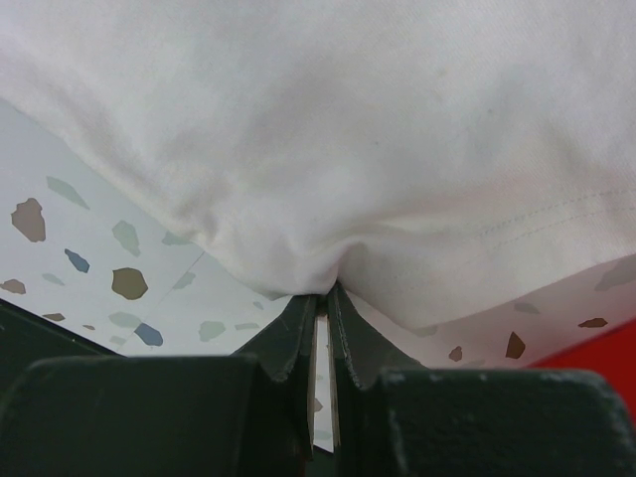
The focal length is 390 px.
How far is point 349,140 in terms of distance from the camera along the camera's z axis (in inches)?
4.46

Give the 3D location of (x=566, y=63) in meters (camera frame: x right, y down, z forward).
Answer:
(0.061, -0.046, 0.097)

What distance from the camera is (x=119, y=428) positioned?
0.101ft

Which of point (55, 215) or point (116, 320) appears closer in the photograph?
point (55, 215)

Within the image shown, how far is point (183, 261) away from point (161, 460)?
12.6 cm

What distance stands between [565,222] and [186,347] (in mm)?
162

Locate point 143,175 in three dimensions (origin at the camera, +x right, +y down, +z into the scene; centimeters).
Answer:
(-5.6, -2.1, 12.0)

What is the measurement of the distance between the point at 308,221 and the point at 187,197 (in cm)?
3.9

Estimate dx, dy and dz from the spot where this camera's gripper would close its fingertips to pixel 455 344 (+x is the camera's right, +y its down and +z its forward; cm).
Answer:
(5.7, 2.5, 1.8)

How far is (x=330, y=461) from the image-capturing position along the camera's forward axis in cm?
24.0

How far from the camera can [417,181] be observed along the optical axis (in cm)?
11.7

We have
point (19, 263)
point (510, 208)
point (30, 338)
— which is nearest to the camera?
point (510, 208)

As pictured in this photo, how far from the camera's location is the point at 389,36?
0.097 metres

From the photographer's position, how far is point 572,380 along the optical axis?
0.109 ft

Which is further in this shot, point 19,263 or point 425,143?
point 19,263

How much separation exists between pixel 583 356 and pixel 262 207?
0.464ft

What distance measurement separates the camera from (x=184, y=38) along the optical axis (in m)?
0.099

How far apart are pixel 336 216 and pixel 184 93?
56mm

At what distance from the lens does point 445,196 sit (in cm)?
12.0

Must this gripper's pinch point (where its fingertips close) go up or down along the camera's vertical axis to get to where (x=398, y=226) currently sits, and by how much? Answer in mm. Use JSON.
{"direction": "up", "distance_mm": 24}

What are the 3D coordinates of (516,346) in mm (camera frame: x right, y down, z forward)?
(81, 43, 166)

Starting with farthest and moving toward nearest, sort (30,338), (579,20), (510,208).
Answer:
(30,338), (510,208), (579,20)

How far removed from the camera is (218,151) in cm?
11.6

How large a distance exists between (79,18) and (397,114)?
0.085 m

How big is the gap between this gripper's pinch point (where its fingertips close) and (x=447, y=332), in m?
0.057

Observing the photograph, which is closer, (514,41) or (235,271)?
(514,41)

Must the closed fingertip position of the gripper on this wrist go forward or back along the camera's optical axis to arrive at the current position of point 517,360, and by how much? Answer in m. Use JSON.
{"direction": "forward", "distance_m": 0.022}
